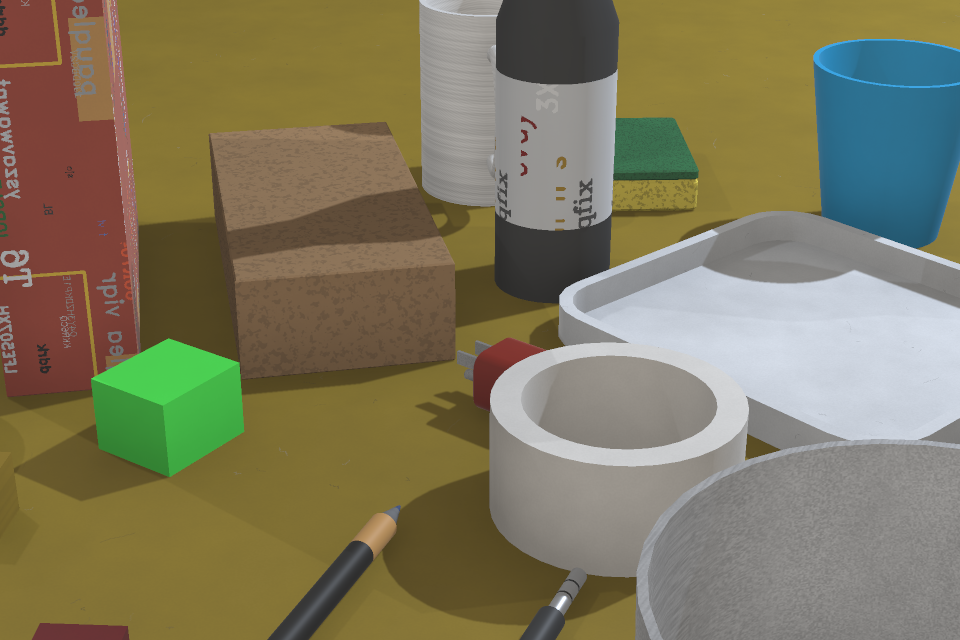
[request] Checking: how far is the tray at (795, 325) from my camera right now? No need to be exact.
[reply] 31 inches.
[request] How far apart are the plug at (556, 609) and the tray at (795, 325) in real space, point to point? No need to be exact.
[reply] 11 inches.
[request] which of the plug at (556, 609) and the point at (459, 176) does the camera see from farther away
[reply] The point at (459, 176).
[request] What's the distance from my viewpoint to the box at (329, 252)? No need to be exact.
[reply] 30 inches.
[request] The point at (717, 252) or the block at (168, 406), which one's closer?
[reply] The block at (168, 406).
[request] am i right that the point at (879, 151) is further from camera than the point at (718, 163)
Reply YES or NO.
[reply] NO.
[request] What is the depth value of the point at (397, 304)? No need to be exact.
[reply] 29 inches.
